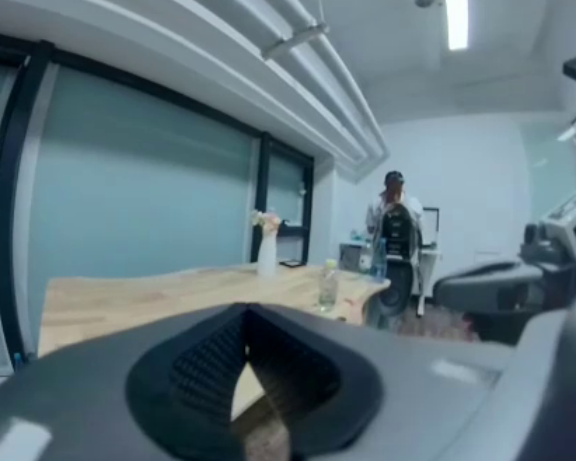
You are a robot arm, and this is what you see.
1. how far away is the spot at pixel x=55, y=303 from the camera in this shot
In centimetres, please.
38.4 centimetres.
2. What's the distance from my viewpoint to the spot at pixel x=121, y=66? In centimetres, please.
75.0 centimetres.
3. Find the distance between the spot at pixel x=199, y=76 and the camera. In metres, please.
0.974 metres.
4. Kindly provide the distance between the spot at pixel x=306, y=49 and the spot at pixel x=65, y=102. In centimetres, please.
185.6 centimetres.
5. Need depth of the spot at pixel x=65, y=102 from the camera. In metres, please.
0.608 metres.
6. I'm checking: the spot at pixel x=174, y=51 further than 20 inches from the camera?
Yes.
